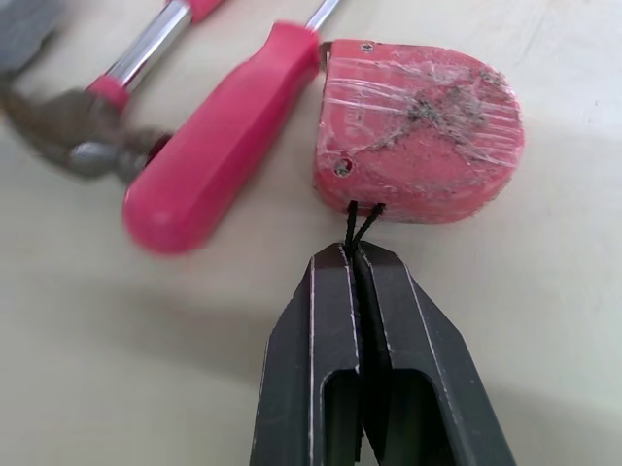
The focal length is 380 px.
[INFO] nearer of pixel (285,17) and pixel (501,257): Pixel (501,257).
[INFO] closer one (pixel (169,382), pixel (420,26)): Pixel (169,382).
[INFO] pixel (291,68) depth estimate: 12 centimetres.
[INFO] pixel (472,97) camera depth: 10 centimetres.
